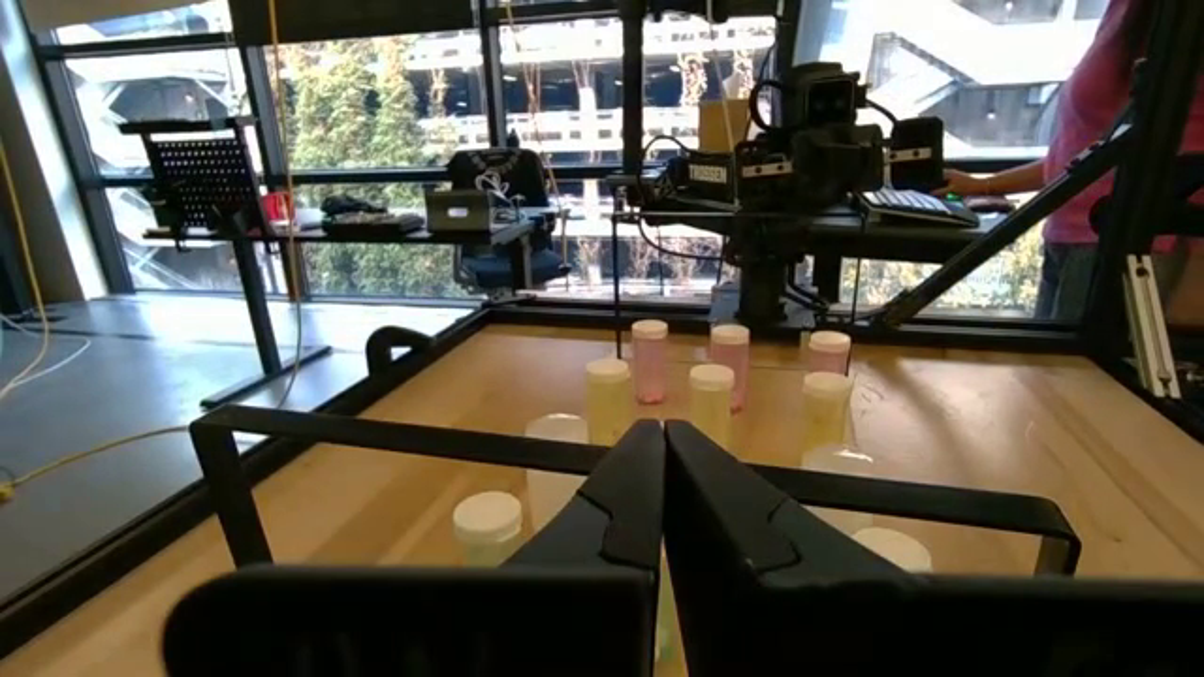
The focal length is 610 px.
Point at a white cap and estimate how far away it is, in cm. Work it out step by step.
Location: (486, 516)
Endpoints: (454, 518), (522, 518)
Apparent size = 522 − 454 = 68 px
Real size ≈ 2.8 cm
Distance from the camera = focal length × real size / apparent size = 610 × 2.8 / 68 = 25.1 cm
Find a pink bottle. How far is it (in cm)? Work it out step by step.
Location: (649, 330)
Endpoints: (649, 320), (649, 403)
Apparent size = 403 − 320 = 83 px
Real size ≈ 6.6 cm
Distance from the camera = focal length × real size / apparent size = 610 × 6.6 / 83 = 48.5 cm
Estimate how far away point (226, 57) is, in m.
3.229
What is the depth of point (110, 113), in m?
3.395
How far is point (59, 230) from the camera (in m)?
3.401
